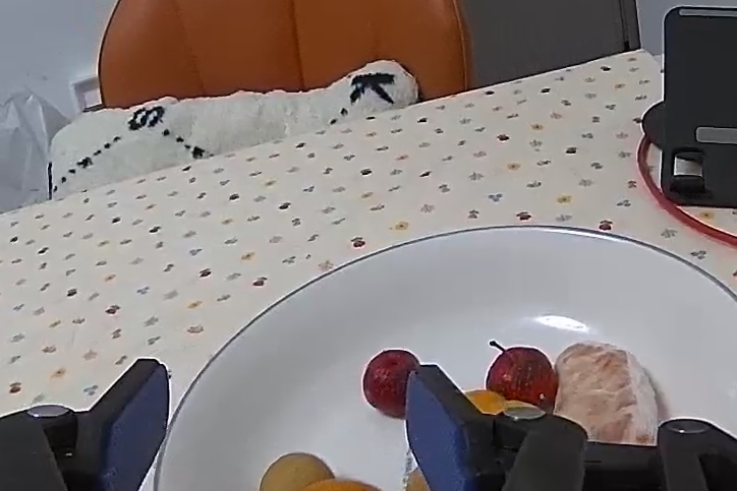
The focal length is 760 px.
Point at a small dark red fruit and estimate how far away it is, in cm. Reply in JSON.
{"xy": [389, 371], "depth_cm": 27.3}
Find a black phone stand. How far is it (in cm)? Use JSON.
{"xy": [711, 119], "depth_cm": 34.3}
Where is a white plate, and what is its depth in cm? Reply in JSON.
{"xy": [287, 385], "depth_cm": 28.6}
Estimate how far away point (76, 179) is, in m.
0.85
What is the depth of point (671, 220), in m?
0.33
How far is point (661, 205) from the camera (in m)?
0.35
